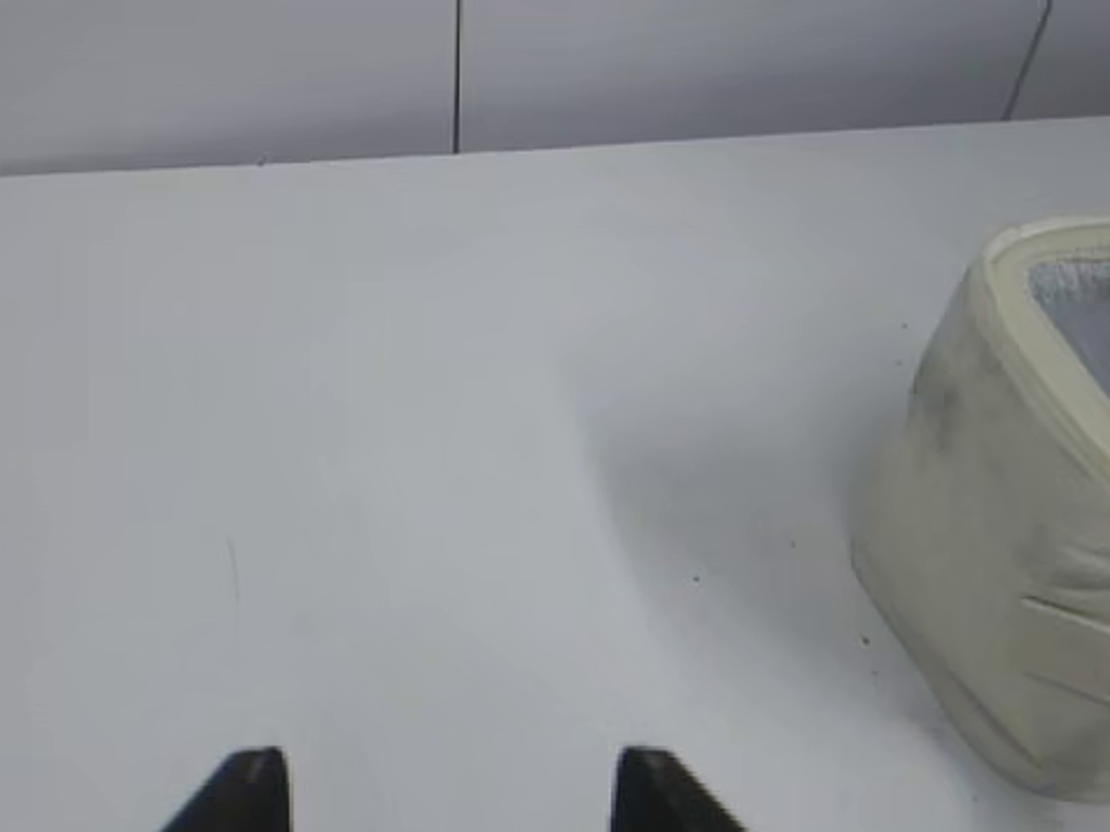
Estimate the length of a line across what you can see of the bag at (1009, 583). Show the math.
Real size ≈ 18.3 cm
Opposite edges: (1009, 229), (1009, 779)
Size in pixels = 779 − 229 = 550 px
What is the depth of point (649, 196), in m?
0.651
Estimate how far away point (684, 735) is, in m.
0.411
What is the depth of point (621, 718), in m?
0.415
